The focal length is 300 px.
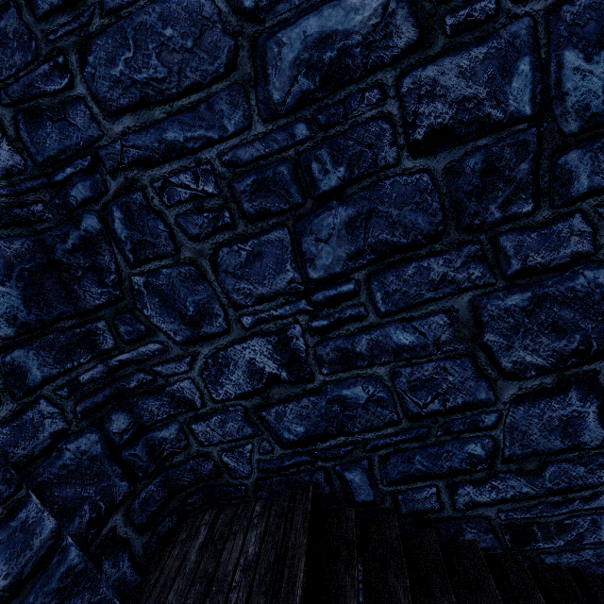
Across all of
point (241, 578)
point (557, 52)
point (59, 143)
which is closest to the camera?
point (557, 52)

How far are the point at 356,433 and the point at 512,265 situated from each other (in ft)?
6.52

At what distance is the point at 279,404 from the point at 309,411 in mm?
291

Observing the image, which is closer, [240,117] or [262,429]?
[240,117]

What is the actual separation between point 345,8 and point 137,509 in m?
4.50

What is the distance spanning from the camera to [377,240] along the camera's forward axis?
2408 mm

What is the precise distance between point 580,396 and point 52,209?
481 centimetres

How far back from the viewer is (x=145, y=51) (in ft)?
7.43

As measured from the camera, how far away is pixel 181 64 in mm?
2258

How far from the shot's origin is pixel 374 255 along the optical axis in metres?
2.44

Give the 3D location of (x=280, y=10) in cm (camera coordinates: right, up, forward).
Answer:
(-15, 201, 209)

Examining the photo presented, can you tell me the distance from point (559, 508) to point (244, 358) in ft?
10.7

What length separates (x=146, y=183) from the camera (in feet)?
8.29

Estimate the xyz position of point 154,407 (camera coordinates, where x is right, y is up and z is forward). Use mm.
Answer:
(-1509, -1075, 3086)

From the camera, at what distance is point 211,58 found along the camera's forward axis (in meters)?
2.22

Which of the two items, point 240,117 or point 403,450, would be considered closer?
point 240,117

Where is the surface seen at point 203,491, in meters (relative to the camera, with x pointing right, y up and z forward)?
(-1.09, -2.09, 3.33)

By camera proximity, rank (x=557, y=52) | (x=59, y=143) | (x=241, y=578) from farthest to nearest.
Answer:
(x=59, y=143)
(x=241, y=578)
(x=557, y=52)

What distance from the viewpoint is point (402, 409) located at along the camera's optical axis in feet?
9.09

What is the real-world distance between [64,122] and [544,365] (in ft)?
14.6

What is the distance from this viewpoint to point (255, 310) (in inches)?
106

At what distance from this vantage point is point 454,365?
260 cm

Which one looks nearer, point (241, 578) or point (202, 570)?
point (241, 578)
